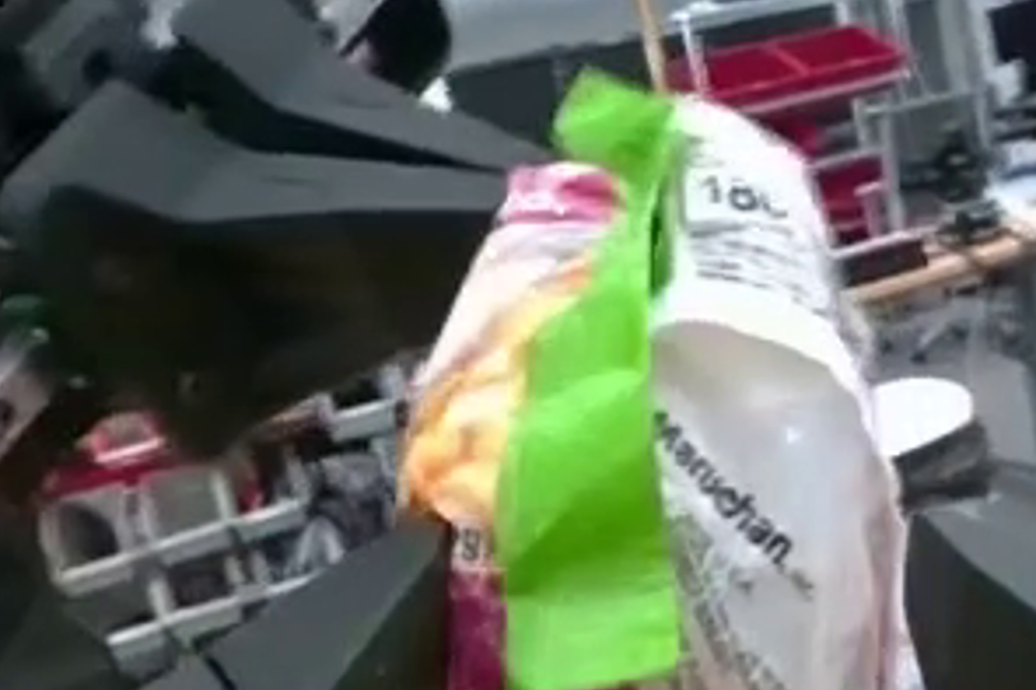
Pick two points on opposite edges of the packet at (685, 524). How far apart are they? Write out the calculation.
Real size ≈ 4.2 cm
Opposite edges: (454, 566), (899, 486)
Apparent size = √((899 - 454)² + (566 - 486)²) = 452 px
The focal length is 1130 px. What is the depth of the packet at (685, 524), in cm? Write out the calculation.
Distance = focal length × real size / apparent size = 1130 × 4.2 / 452 = 10.5 cm
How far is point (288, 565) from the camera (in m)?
2.275
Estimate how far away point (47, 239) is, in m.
0.159
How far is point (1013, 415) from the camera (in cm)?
357.8
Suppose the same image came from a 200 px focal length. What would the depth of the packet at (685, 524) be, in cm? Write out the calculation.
Distance = focal length × real size / apparent size = 200 × 4.2 / 452 = 1.9 cm
